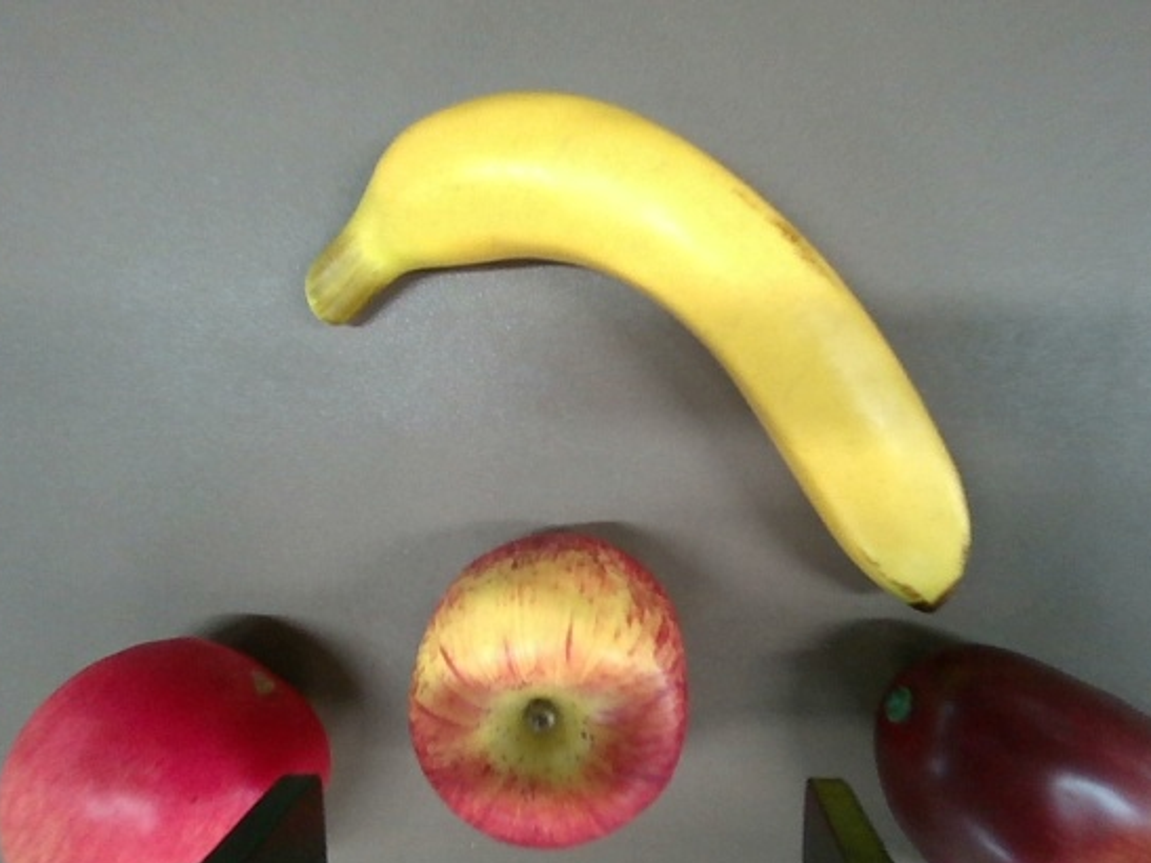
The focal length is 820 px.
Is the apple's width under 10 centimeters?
Yes
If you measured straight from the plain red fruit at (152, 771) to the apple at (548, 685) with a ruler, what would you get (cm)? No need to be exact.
About 10 centimeters
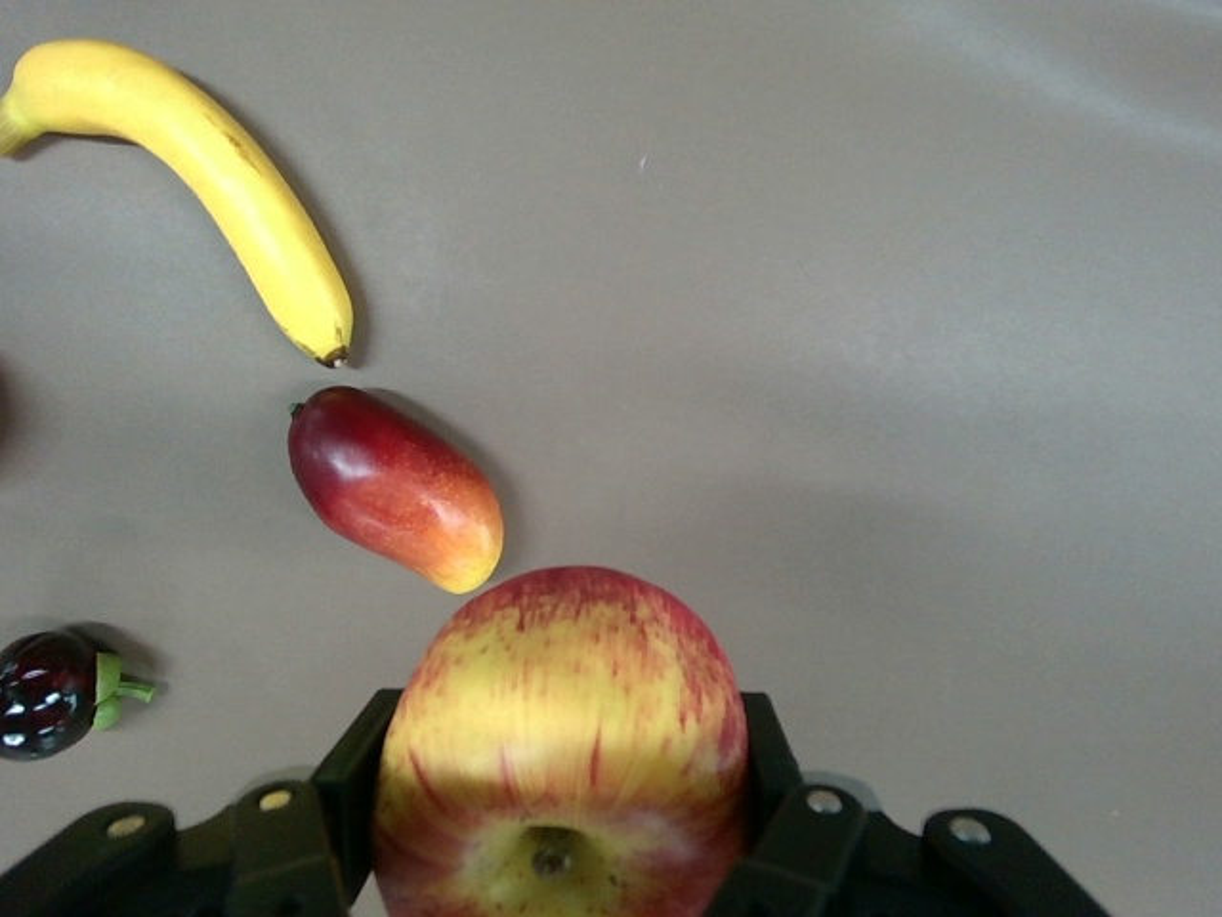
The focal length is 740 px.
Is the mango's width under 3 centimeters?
No
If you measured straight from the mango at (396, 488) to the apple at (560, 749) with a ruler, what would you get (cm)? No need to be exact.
About 25 centimeters
